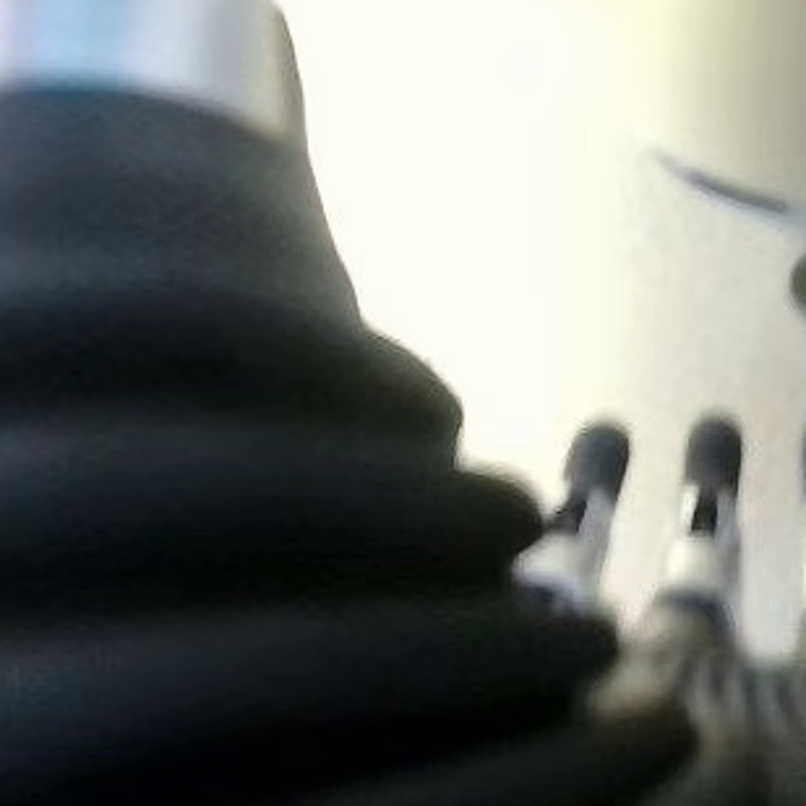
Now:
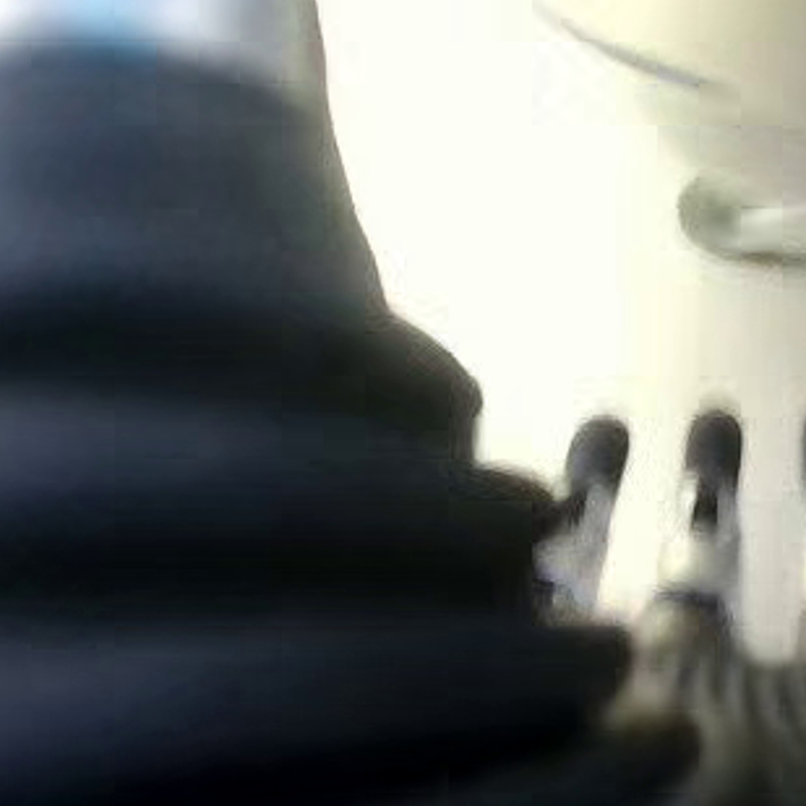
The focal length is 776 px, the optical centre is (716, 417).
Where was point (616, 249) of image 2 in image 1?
[557, 403]
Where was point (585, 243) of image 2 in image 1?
[530, 400]
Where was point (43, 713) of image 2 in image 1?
on the gripper
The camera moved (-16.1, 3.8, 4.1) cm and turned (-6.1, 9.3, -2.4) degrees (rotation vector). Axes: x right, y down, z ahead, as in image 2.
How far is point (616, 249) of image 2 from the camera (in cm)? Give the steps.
In image 1: (557, 403)
Lens distortion: small
Without the rotation = (557, 403) rotated by (6.1, -9.3, 2.4) degrees = (421, 307)
Shift in x = 421 - 616 = -195 px
Pixels from centre = 421 - 716 = -295 px
Depth = (focal length · move right - pixels from centre · move ahead) / shift = (776 · (-16.1) - (-295) · 4.1) / (-195) = (-12493.6 - (-1209.5)) / (-195) = -11284.1 / (-195) = 57.9 cm
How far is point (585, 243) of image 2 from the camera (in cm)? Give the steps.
In image 1: (530, 400)
Lens distortion: small
Without the rotation = (530, 400) rotated by (6.1, -9.3, 2.4) degrees = (390, 302)
Shift in x = 390 - 585 = -195 px
Pixels from centre = 390 - 716 = -326 px
Depth = (focal length · move right - pixels from centre · move ahead) / shift = (776 · (-16.1) - (-326) · 4.1) / (-195) = (-12493.6 - (-1336.6)) / (-195) = -11157 / (-195) = 57.2 cm
